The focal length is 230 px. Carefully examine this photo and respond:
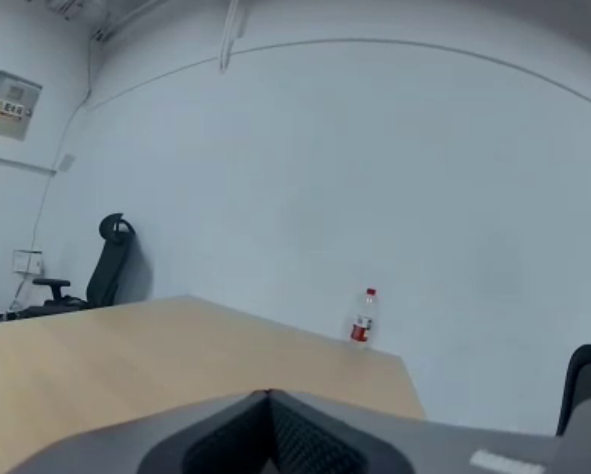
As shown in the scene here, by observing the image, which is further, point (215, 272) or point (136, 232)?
point (136, 232)

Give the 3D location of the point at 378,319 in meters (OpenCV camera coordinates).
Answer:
(0.332, 0.313, 0.843)

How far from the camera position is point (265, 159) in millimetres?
1065

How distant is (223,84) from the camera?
1207mm

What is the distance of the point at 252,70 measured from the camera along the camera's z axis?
1.168 meters

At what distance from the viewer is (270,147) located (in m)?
1.068

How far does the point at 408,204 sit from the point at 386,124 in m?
0.365

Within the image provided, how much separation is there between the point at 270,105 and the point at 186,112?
0.550 metres

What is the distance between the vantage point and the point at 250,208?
104.9cm

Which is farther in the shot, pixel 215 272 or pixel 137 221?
pixel 137 221

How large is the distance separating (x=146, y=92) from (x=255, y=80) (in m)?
0.924

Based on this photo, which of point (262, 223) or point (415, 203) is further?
point (262, 223)

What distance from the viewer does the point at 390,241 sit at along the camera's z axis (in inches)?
34.58

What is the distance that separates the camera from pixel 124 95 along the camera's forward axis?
150.4cm

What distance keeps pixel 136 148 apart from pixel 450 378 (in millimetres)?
2148

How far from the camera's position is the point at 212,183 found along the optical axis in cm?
112.4

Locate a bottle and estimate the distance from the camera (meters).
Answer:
[363, 316], 0.800 meters

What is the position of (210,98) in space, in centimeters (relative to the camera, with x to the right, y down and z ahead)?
(-46.2, -81.8, 121.5)
